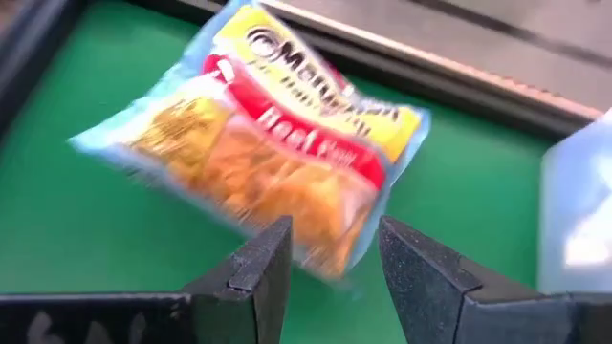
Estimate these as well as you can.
**Which one's further back, pixel x=538, y=247 or pixel x=244, y=247? Format: JSON**
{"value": "pixel x=538, y=247"}

**Report the depth value at pixel x=505, y=39. (in millimeters) Format: JSON**
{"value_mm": 239}

**What's the distance from my viewpoint to pixel x=135, y=308 in millimeters? Format: JSON**
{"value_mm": 35}

**Which lies at the greater depth: pixel x=97, y=147 or pixel x=568, y=161? Format: JSON**
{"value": "pixel x=568, y=161"}

**How far off is pixel x=6, y=171 from whoever took this picture in millimeters? Format: JSON**
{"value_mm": 172}

**distance pixel x=244, y=247 and pixel x=6, y=171
(in millimeters) Format: JSON**
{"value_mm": 180}

